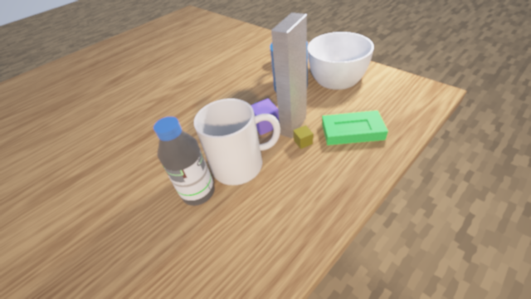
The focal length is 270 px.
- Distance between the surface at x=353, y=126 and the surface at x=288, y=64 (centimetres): 17 cm
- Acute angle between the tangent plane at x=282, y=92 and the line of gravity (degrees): 0°
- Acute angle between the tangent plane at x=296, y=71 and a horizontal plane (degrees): 90°
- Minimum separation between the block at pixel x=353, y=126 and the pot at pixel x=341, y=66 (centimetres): 9 cm
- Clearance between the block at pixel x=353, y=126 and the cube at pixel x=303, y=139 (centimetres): 2 cm
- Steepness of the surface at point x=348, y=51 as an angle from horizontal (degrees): 76°
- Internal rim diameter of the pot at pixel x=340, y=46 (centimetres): 12 cm
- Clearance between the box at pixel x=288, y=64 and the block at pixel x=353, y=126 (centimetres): 3 cm
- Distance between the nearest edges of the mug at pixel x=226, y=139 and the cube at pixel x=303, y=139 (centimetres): 4 cm
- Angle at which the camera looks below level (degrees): 46°
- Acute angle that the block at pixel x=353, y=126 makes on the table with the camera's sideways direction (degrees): 1°
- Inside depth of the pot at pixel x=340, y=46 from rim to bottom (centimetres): 6 cm
